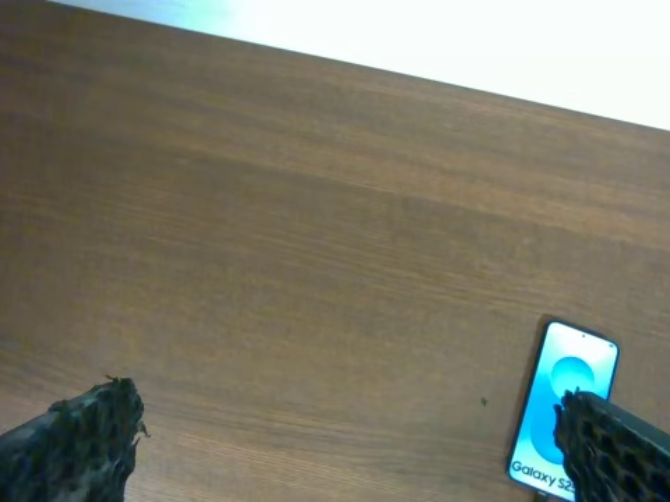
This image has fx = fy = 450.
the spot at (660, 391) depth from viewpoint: 43.7cm
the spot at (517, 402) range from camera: 43.7cm
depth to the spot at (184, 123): 51.3cm
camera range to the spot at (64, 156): 50.5cm
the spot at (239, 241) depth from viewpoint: 48.0cm
